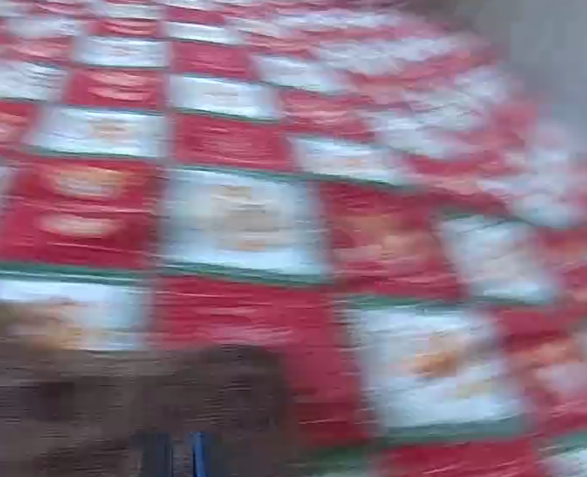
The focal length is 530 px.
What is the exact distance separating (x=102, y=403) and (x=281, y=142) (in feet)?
0.834

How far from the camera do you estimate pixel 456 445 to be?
0.203 metres

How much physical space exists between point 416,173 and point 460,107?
255 millimetres

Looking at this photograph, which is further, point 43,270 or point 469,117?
point 469,117

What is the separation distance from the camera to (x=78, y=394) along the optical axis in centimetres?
17.0

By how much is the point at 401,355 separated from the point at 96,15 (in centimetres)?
55.4

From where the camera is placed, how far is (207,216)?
11.02 inches

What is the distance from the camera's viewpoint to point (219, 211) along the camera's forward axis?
0.287 meters

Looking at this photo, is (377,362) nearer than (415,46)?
Yes

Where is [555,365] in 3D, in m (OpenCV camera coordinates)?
(0.155, 0.065, 0.269)

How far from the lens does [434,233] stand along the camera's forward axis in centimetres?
33.9

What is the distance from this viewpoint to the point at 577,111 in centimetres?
178.4

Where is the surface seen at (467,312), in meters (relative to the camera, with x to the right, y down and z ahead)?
(0.099, 0.038, 0.282)

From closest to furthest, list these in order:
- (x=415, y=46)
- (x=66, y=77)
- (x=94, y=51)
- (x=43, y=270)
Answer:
(x=43, y=270) < (x=66, y=77) < (x=94, y=51) < (x=415, y=46)

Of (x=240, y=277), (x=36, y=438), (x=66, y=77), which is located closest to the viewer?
(x=36, y=438)

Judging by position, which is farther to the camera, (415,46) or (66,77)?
(415,46)

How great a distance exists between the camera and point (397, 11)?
1.140 meters

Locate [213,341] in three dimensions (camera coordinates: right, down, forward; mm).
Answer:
(-33, 43, 213)

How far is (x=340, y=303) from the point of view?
0.256 metres

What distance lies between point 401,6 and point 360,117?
82.3cm

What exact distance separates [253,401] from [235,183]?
15.6cm

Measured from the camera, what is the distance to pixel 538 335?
286 millimetres

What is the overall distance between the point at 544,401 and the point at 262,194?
197mm
